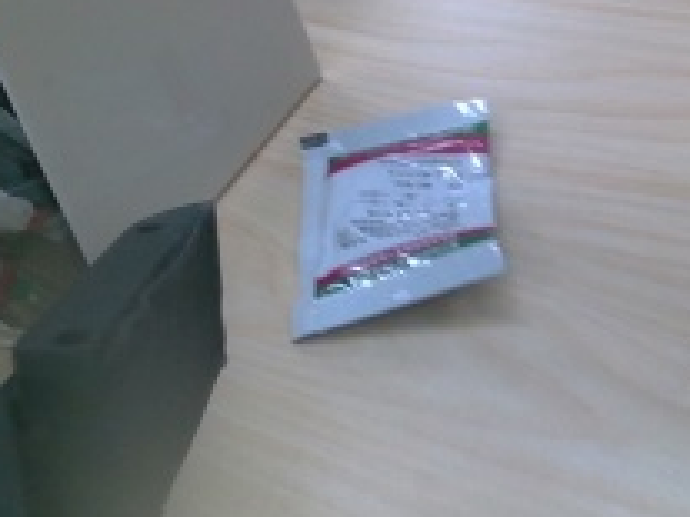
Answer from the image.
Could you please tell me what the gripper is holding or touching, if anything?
Nothing that can be seen
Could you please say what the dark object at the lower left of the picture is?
A gripper finger
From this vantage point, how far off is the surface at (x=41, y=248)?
9.1 in
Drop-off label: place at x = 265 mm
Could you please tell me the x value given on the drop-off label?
265 mm
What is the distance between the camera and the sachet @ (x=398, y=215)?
9.2 in
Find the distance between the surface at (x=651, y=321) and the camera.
7.8 in
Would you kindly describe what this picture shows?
A small shiny packet with red and green bands lies on a light wood-grain surface, with a dark gripper finger at the lower left and a pale panel at the upper left.
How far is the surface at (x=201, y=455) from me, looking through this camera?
8.6 in
